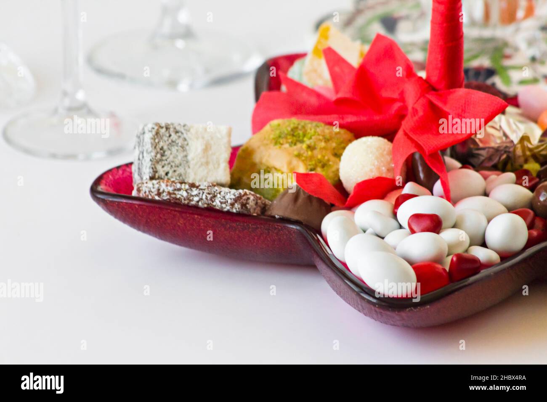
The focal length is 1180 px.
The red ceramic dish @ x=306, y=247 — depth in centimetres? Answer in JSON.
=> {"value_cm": 50.7}
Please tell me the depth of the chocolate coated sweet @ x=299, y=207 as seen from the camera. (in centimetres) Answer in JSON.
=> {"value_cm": 51.4}
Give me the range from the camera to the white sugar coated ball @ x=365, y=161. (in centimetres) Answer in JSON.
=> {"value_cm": 53.0}
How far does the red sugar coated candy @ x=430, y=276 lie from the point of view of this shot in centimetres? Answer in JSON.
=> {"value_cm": 46.5}
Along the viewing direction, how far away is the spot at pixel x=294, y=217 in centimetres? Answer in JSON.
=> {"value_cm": 51.1}
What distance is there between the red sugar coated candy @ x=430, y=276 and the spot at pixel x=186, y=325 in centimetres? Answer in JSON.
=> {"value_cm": 10.6}
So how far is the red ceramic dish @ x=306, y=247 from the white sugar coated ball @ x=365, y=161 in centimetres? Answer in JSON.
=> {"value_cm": 5.2}
